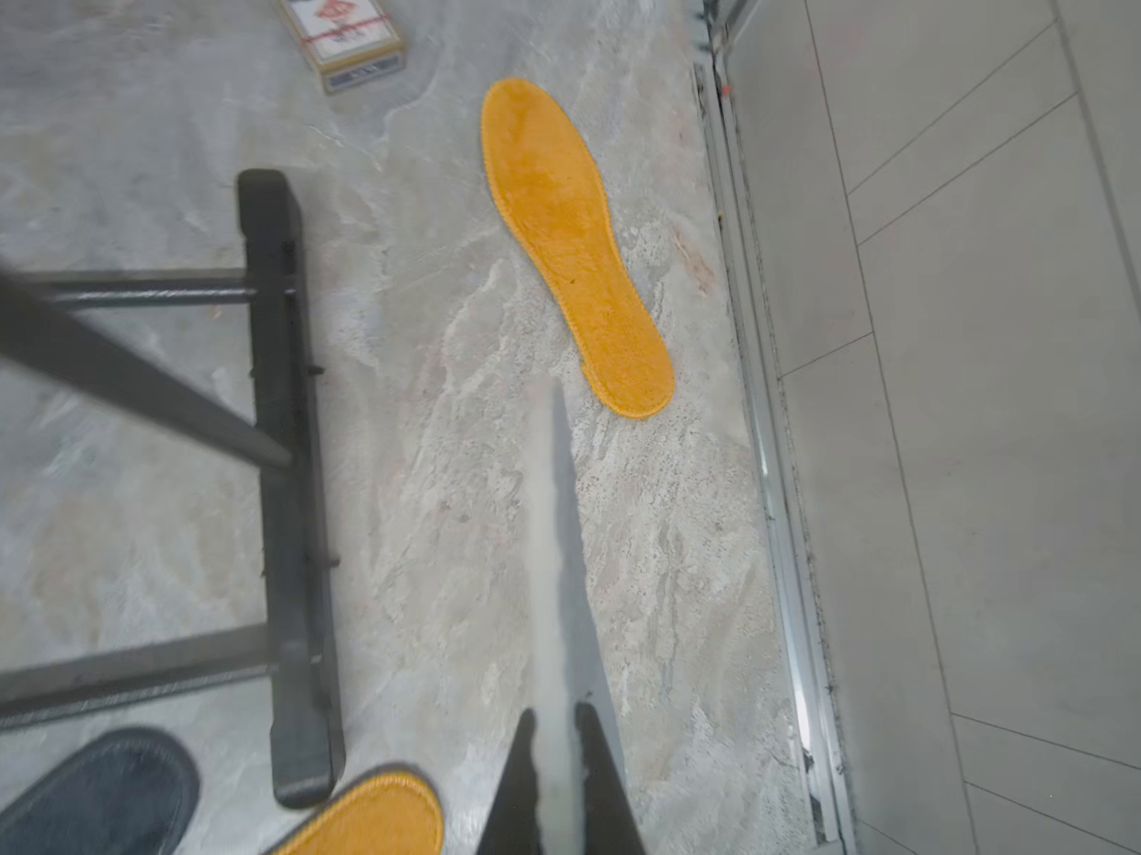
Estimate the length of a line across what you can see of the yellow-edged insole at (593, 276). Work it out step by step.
Real size ≈ 25.1 cm
Endpoints: (493, 84), (662, 407)
Apparent size = sqrt((662 - 493)^2 + (407 - 84)^2) = 365 px
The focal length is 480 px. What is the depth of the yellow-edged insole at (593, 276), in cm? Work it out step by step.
Distance = focal length * real size / apparent size = 480 * 25.1 / 365 = 33.0 cm
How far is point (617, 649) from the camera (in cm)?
30.7
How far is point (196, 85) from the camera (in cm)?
30.0
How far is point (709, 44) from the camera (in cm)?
42.2
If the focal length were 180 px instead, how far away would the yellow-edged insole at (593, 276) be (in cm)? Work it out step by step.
Distance = focal length * real size / apparent size = 180 * 25.1 / 365 = 12.4 cm
